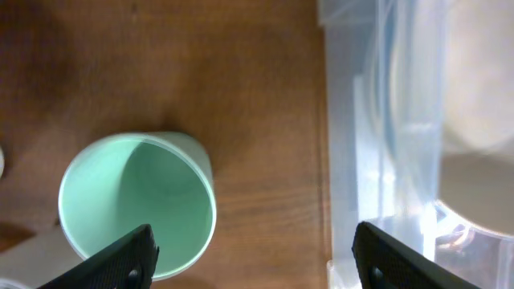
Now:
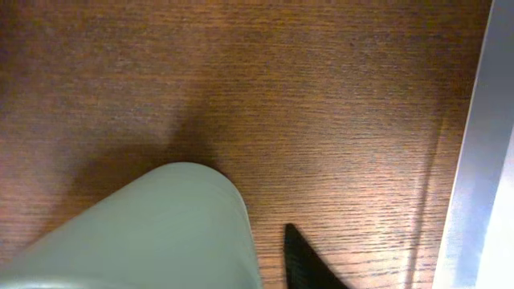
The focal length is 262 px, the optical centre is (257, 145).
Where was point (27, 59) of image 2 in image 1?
[79, 79]
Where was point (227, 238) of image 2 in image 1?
[194, 153]
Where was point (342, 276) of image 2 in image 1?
[277, 208]
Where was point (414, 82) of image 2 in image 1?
[300, 81]
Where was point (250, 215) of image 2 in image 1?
[214, 168]
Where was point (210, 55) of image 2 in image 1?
[184, 72]
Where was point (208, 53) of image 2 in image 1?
[183, 71]
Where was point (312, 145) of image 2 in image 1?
[248, 121]
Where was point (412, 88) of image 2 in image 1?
[300, 85]
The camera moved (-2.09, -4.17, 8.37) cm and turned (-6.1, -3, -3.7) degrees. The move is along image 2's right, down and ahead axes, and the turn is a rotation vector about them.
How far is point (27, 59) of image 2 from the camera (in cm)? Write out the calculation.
Same point in image 1: (79, 79)
Lens distortion: small
Corrected for the turn = (79, 79) rotated by (6.1, 3, 3.7) degrees = (98, 40)
Shift in x = 98 - 27 = 71 px
Pixels from centre = 98 - 257 = -159 px
Depth = (focal length * move right - pixels from centre * move ahead) / shift = (262 * (-2.09) - (-159) * 8.37) / 71 = (-547.58 - (-1330.83)) / 71 = 783.25 / 71 = 11.0 cm
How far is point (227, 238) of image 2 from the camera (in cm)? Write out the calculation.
Same point in image 1: (194, 153)
Lens distortion: small
Corrected for the turn = (194, 153) rotated by (6.1, 3, 3.7) degrees = (209, 122)
Shift in y = 122 - 238 = -116 px
Pixels from centre = 122 - 145 = -23 px
Depth = (focal length * move down - pixels from centre * move ahead) / shift = (262 * (-4.17) - (-23) * 8.37) / (-116) = (-1092.54 - (-192.51)) / (-116) = -900.03 / (-116) = 7.8 cm
